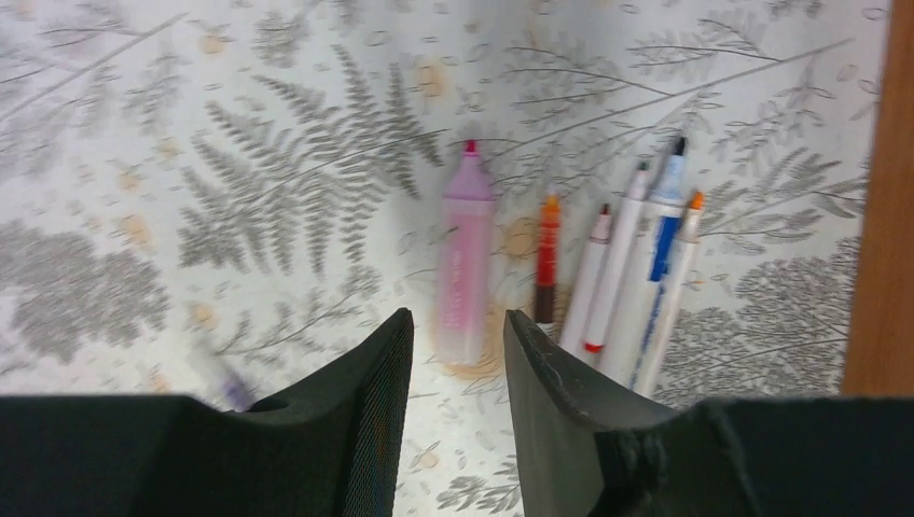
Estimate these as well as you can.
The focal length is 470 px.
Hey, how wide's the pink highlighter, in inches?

Somewhere near 0.9 in.

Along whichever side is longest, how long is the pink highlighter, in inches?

It measures roughly 4.0 in.

